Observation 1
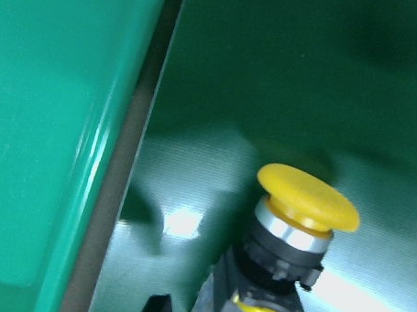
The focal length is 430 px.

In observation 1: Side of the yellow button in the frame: right.
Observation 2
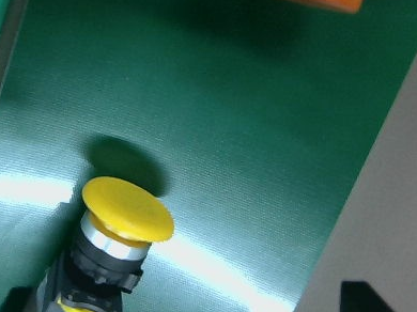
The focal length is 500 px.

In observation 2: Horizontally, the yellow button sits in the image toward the left.
